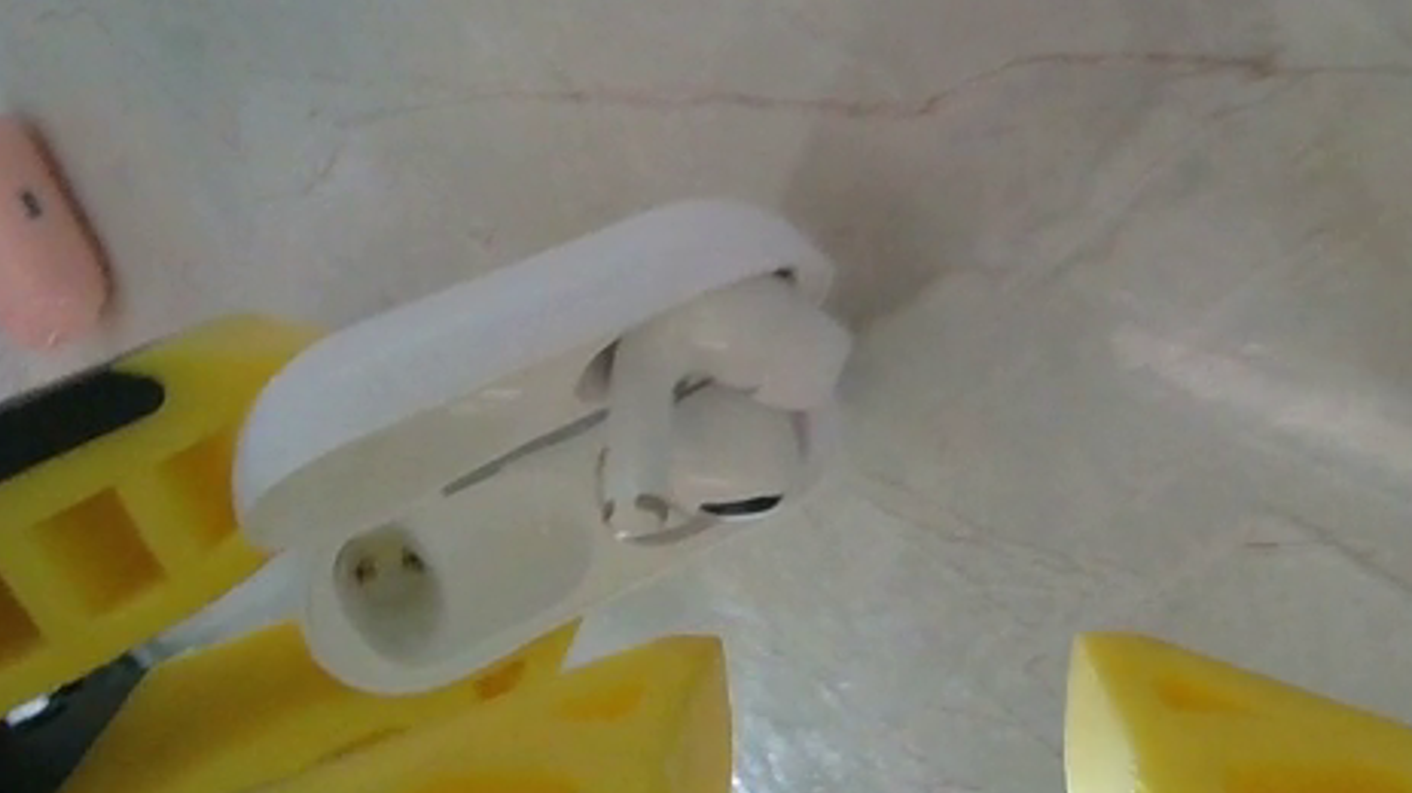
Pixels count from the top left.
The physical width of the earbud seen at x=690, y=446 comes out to 2.4 centimeters.
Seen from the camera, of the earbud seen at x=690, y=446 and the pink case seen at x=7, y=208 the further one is the pink case.
